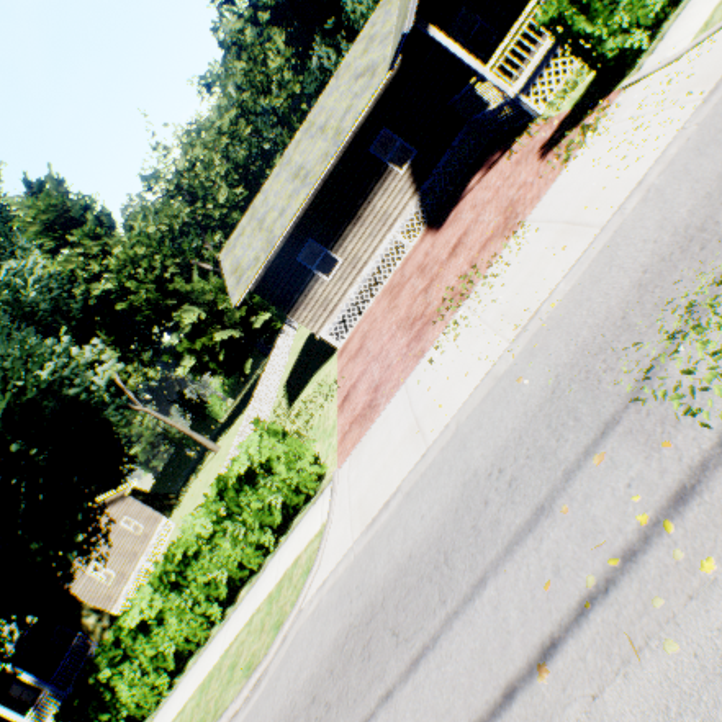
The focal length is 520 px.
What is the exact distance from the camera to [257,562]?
514 inches

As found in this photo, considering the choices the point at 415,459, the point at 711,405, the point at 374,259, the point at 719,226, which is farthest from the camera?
the point at 374,259

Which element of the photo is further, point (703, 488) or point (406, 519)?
point (406, 519)

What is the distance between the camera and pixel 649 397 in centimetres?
505

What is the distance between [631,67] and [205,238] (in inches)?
1538

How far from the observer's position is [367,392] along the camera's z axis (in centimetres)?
1396

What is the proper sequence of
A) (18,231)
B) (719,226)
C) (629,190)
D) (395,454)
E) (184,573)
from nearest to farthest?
1. (719,226)
2. (629,190)
3. (395,454)
4. (184,573)
5. (18,231)

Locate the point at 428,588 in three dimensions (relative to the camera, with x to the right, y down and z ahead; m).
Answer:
(0.78, 2.64, 6.46)

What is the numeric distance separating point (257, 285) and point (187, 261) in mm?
26716

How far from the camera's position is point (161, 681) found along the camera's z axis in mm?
13859

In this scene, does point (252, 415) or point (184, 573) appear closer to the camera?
point (184, 573)

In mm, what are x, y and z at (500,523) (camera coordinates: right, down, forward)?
(1505, 1736, 5948)

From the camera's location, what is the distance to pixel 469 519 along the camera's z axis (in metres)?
6.50

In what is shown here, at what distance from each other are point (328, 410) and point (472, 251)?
697cm

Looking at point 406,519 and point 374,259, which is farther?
point 374,259

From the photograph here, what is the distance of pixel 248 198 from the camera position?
191 ft

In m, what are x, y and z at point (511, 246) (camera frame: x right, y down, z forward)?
(3.04, -2.36, 10.58)

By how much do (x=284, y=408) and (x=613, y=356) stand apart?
20.2 m

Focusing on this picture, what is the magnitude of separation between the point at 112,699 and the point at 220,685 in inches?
223

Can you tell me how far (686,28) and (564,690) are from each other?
33.7ft

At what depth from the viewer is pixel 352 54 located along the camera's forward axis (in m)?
22.0

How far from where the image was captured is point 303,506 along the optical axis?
13077 mm

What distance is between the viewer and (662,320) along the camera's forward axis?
5458 millimetres
